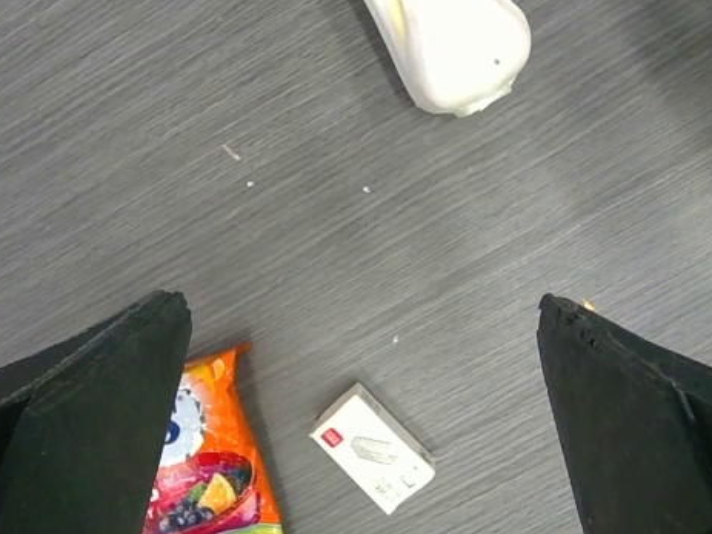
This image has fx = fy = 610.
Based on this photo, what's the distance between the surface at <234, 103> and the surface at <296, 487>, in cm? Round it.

About 19 cm apart.

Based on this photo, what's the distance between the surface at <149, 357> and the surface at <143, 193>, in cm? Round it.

About 19 cm apart.

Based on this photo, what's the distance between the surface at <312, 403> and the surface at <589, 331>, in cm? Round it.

About 20 cm apart.

